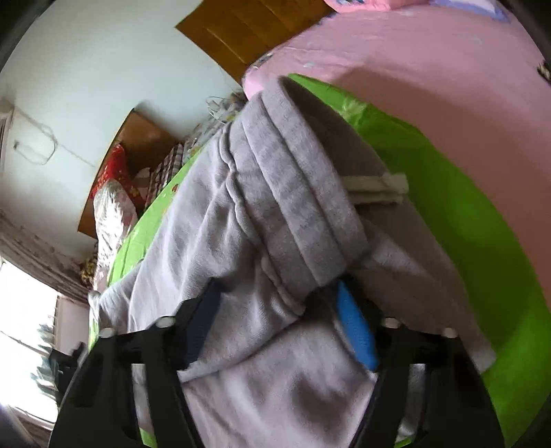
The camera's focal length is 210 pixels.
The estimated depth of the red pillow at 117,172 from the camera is 1.193 m.
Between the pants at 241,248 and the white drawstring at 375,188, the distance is 0.077 m.
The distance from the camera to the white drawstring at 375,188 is 0.104 m.
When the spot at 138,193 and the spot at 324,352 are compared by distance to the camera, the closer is the spot at 324,352.
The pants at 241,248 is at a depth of 0.106 m.
